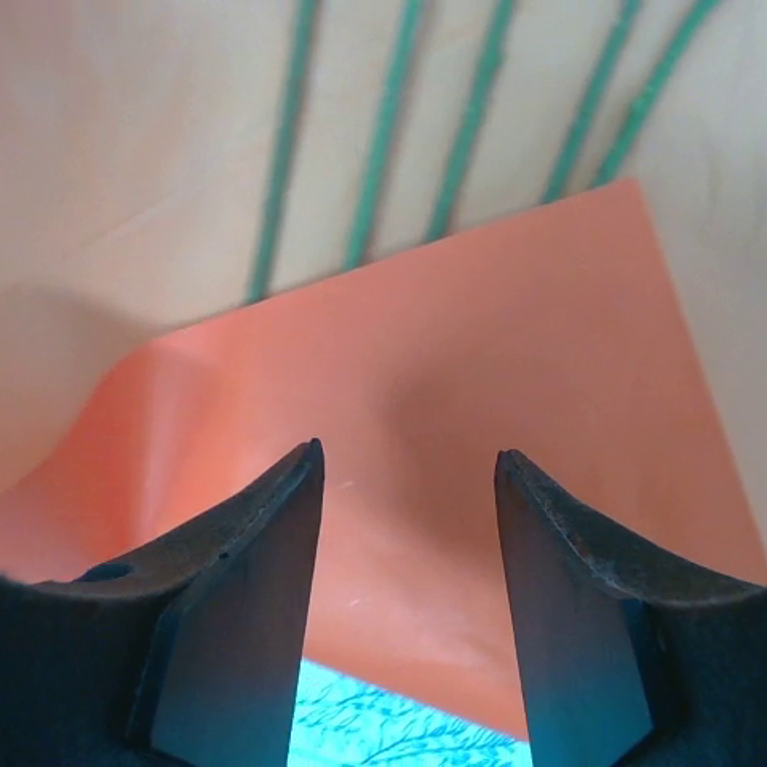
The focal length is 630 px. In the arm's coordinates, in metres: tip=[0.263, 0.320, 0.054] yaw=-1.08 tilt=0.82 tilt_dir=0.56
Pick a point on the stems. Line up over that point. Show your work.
Stems: at (381, 144)
Going straight down, the gripper lands at: (420, 437)
Gap right in the image ≈ -0.012 m
Gap up in the image ≈ 0.087 m
Image right, in the arm's axes = (cos(yaw), sin(yaw)) = (cos(-1.08), sin(-1.08)) = (0.471, -0.882)
Image up, in the arm's axes = (-sin(yaw), cos(yaw)) = (0.882, 0.471)
Move = gap right × image right + gap up × image up = -0.012 × (0.471, -0.882) + 0.087 × (0.882, 0.471) = (0.071, 0.052) m
Target = tip + move = (0.263, 0.320) + (0.071, 0.052) = (0.334, 0.372) m
Length of the move = √(0.071² + 0.052²) = 0.088 m
Lined up before the move (within 0.02 m)? 0.088 ≥ 0.02, so no
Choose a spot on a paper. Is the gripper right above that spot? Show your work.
Paper: at (445, 368)
Going straight down, the gripper lands at: (420, 437)
Gap right in the image ≈ 0.008 m
Gap up in the image ≈ 0.021 m
Image right, in the arm's axes = (cos(yaw), sin(yaw)) = (cos(-1.08), sin(-1.08)) = (0.471, -0.882)
Image up, in the arm's axes = (-sin(yaw), cos(yaw)) = (0.882, 0.471)
Move = gap right × image right + gap up × image up = 0.008 × (0.471, -0.882) + 0.021 × (0.882, 0.471) = (0.022, 0.003) m
Target = tip + move = (0.263, 0.320) + (0.022, 0.003) = (0.285, 0.323) m
Length of the move = √(0.022² + 0.003²) = 0.022 m
Lined up (within 0.02 m)? 0.022 ≥ 0.02, so no
